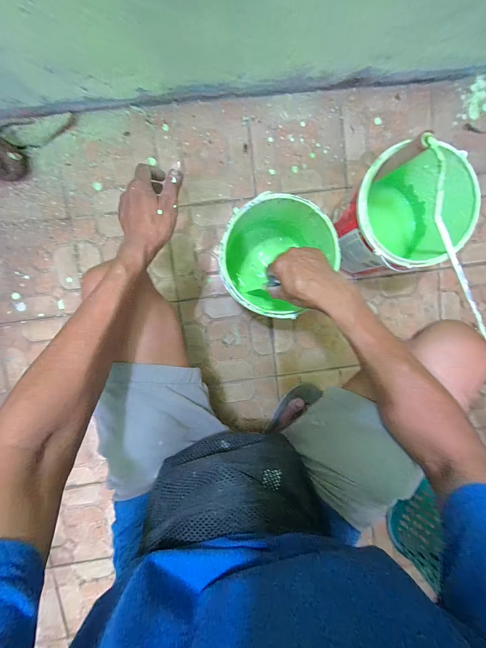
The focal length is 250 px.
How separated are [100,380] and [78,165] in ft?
1.675

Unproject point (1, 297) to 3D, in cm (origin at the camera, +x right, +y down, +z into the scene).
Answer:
(-52.3, -5.8, 55.2)

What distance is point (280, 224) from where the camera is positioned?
52.2cm

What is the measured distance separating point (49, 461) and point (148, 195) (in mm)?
287

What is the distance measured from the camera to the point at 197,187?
21.37 inches

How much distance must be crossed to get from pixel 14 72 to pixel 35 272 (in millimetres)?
339

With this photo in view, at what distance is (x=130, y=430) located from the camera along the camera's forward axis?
31.8 cm

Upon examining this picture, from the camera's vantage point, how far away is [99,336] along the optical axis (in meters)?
0.244

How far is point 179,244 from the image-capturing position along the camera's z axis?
0.550 meters

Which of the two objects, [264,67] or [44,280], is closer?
[264,67]

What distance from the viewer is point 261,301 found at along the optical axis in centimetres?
53.9

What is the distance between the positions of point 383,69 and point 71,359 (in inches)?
28.52

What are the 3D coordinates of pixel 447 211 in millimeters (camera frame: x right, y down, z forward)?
(338, -186, 420)

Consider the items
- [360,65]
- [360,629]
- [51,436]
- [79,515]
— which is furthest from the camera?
[79,515]

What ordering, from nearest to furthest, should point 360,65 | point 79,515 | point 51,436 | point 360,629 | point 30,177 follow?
1. point 51,436
2. point 360,629
3. point 360,65
4. point 30,177
5. point 79,515

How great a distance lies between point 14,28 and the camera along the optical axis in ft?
1.191

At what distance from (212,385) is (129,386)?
282 mm

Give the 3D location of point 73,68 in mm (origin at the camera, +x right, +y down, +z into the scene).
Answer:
(-288, -433, 431)

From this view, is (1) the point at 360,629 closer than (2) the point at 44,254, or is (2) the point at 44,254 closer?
(1) the point at 360,629

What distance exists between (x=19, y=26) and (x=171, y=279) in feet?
1.357

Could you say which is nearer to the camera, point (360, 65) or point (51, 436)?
point (51, 436)

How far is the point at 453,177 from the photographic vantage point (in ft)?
1.327

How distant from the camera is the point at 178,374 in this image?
360 mm
